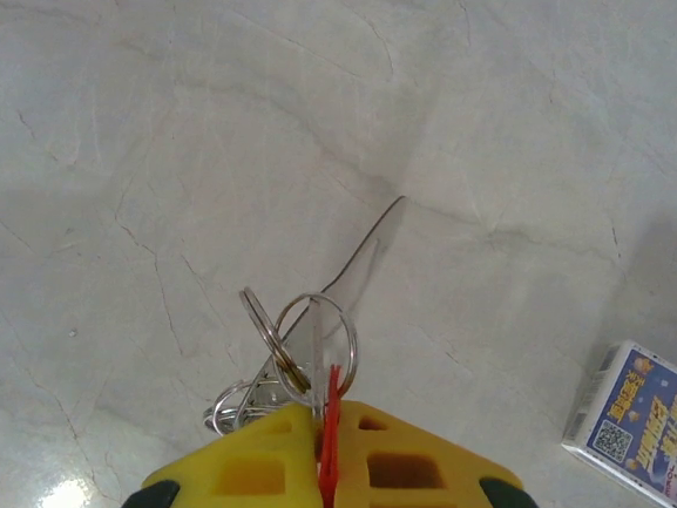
Q1. Looking at this photo, is the spot at (513, 187) or the spot at (567, 437) farther from where the picture was taken?
A1. the spot at (513, 187)

Q2. How distant is the spot at (332, 89) from the table @ (185, 150)?
A2. 3.9 inches

Q3. depth from camera for the table @ (185, 150)
A3. 10.9 inches

Q4. The spot at (567, 437) from the spot at (582, 239), distance?
A4. 4.2 inches

